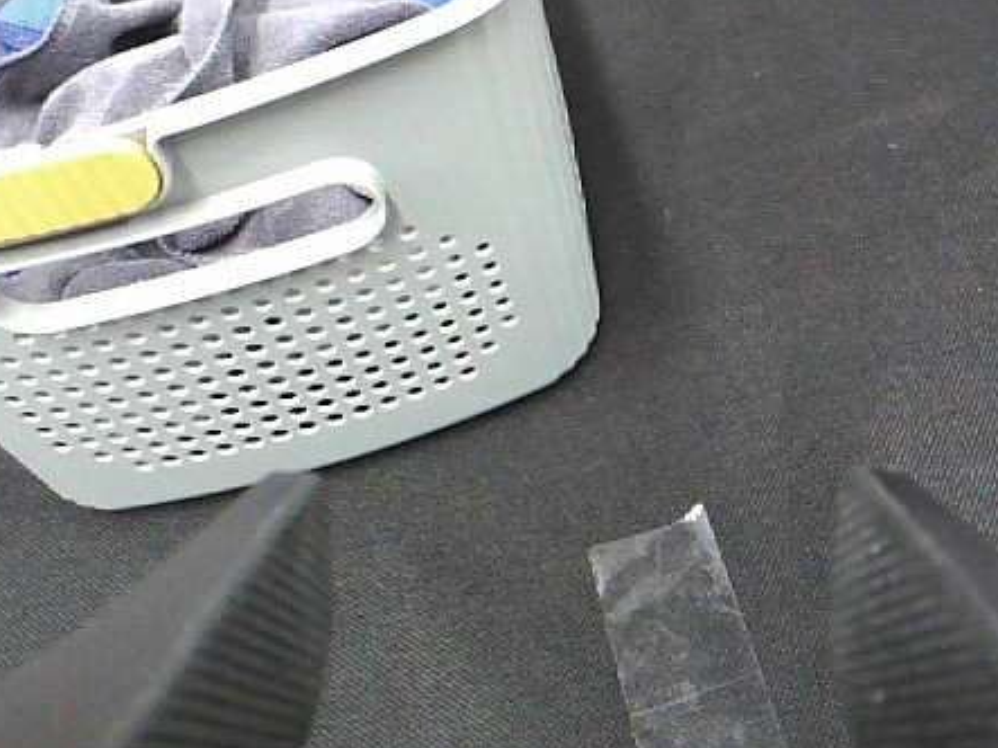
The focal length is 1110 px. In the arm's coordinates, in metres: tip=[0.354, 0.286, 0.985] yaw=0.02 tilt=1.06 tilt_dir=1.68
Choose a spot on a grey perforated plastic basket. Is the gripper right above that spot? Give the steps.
Grey perforated plastic basket: at (314, 361)
Going straight down, the gripper lands: below the image
Gap right in the image ≈ -0.122 m
Gap up in the image ≈ 0.168 m
Image right, in the arm's axes = (cos(yaw), sin(yaw)) = (cos(0.02), sin(0.02)) = (1.000, 0.020)
Image up, in the arm's axes = (-sin(yaw), cos(yaw)) = (-0.020, 1.000)
Move = gap right × image right + gap up × image up = -0.122 × (1.000, 0.020) + 0.168 × (-0.020, 1.000) = (-0.125, 0.166) m
Target = tip + move = (0.354, 0.286) + (-0.125, 0.166) = (0.229, 0.452) m
Length of the move = √((-0.125)² + 0.166²) = 0.208 m
Lined up (within 0.02 m)? 0.208 ≥ 0.02, so no
